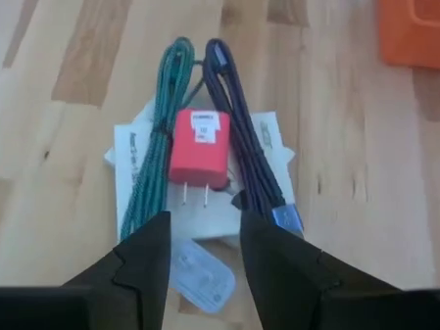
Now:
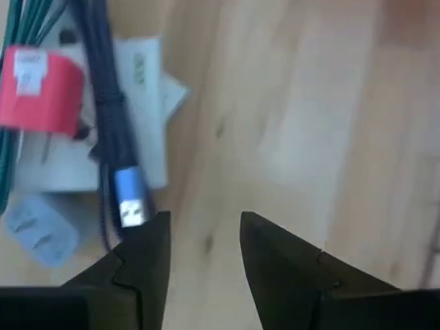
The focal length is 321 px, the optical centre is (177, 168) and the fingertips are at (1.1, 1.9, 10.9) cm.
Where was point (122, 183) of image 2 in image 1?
[277, 219]
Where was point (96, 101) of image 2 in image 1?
[238, 157]
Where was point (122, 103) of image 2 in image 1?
[263, 155]
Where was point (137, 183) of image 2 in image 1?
[289, 220]
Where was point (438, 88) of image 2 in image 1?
out of view
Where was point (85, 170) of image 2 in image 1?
[230, 216]
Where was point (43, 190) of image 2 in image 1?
[195, 236]
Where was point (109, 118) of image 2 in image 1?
[257, 167]
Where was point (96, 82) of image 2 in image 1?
[243, 139]
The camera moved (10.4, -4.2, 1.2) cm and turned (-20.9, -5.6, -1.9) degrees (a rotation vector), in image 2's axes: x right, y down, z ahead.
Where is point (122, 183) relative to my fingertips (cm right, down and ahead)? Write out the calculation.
Match in image 1: (277, 219)
Lens distortion: small
With the camera's turn undone = (277, 219) rotated by (20.9, 5.6, 1.9) degrees = (314, 104)
Disparity in x = 314 - 122 = 192 px
Pixels from centre = 314 - 177 = 137 px
Depth = (focal length * move right - pixels from centre * move ahead) / disparity = (321 * 10.4 - 137 * 1.2) / 192 = (3338.4 - 164.4) / 192 = 3174 / 192 = 16.5 cm
Right of the camera = (x - centre x) * depth / focal length = (122 - 177) * 16.5 / 321 = -2.8 cm
Down from the camera = (y - centre y) * depth / focal length = (183 - 168) * 16.5 / 321 = 0.8 cm
From the fingertips = (right, down, depth) - fingertips = (-2.8, 0.8, 16.5) - (1.1, 1.9, 10.9) = (-3.9, -1.1, 5.6) cm
Between the fingers? no
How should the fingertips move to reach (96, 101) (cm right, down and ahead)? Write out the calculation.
Match in image 1: (238, 157)
Lens distortion: small
With the camera's turn undone = (238, 157) rotated by (20.9, 5.6, 1.9) degrees = (281, 34)
Disparity in x = 281 - 96 = 185 px
Pixels from centre = 281 - 177 = 104 px
Depth = (focal length * move right - pixels from centre * move ahead) / disparity = (321 * 10.4 - 104 * 1.2) / 185 = (3338.4 - 124.8) / 185 = 3213.6 / 185 = 17.4 cm
Right of the camera = (x - centre x) * depth / focal length = (96 - 177) * 17.4 / 321 = -4.4 cm
Down from the camera = (y - centre y) * depth / focal length = (101 - 168) * 17.4 / 321 = -3.6 cm
From the fingertips = (right, down, depth) - fingertips = (-4.4, -3.6, 17.4) - (1.1, 1.9, 10.9) = (-5.5, -5.5, 6.5) cm
Between the fingers? no
